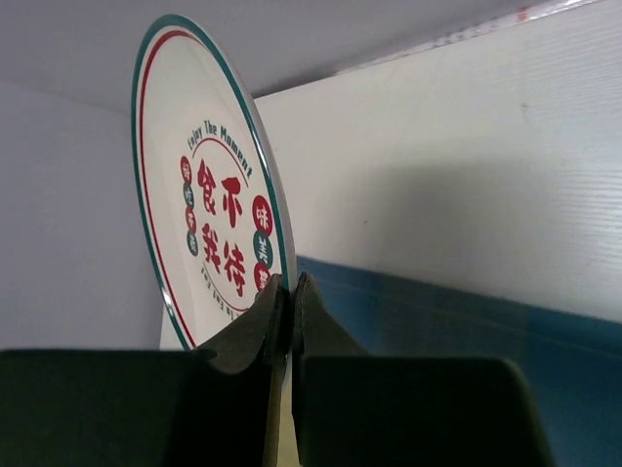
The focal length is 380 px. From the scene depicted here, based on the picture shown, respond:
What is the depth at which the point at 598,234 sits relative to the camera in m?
0.243

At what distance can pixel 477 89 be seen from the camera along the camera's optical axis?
1.013ft

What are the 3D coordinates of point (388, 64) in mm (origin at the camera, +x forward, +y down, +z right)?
(380, -167, 76)

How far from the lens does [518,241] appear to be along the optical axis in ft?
0.913

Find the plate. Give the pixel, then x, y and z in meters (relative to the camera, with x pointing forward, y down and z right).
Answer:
[208,224], at (0.216, -0.005, -0.058)

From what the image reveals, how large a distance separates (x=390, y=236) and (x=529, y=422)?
1.109ft

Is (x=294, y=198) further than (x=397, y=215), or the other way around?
(x=294, y=198)

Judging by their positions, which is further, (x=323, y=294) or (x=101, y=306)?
(x=101, y=306)

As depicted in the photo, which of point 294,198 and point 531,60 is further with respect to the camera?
point 294,198

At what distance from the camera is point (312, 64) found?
446mm

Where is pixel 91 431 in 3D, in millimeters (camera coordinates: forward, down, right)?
(29, 15, -17)

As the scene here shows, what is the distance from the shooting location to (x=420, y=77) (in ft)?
1.148

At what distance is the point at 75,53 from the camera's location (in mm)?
484

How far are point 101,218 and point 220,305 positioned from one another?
0.634 meters

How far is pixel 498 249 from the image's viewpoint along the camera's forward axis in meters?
0.288

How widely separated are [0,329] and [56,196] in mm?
247

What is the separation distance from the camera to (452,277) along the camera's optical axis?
1.032 ft

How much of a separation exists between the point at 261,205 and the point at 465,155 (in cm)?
21.3
